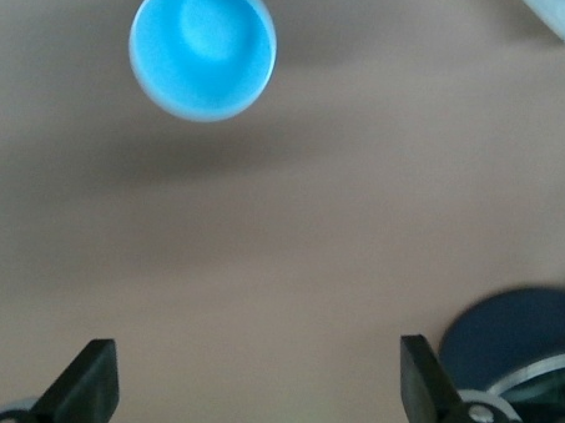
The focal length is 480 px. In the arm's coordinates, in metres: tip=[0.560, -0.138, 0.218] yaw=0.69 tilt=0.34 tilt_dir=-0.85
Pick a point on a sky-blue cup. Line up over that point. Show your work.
Sky-blue cup: at (202, 40)
Going straight down, the gripper lands at: (270, 115)
Offset right in the picture ≈ -0.044 m
Offset up in the picture ≈ 0.058 m
Picture right, in the arm's axes = (cos(yaw), sin(yaw)) = (cos(0.69), sin(0.69)) = (0.771, 0.637)
Picture up, in the arm's axes = (-sin(yaw), cos(yaw)) = (-0.637, 0.771)
Move = offset right * picture right + offset up * picture up = -0.044 * (0.771, 0.637) + 0.058 * (-0.637, 0.771) = (-0.071, 0.017) m
New position = tip + move = (0.560, -0.138) + (-0.071, 0.017) = (0.489, -0.121) m
Distance to move = sqrt((-0.071)^2 + 0.017^2) = 0.073 m
Lined up already (within 0.02 m)? 0.073 >= 0.02, so no
